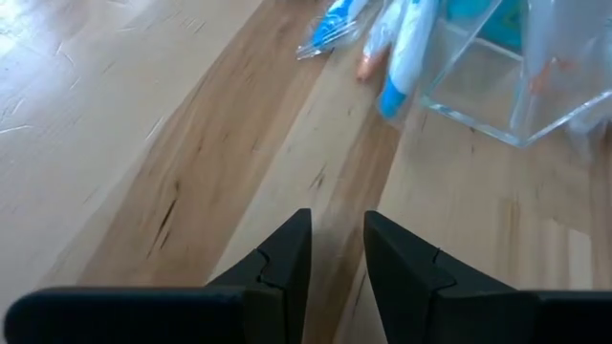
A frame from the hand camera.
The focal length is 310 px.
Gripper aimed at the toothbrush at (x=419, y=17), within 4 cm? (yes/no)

No

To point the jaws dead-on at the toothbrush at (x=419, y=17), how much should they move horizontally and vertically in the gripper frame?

Right 3.7 cm / up 7.3 cm

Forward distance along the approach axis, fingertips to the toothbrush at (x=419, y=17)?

4.8 cm

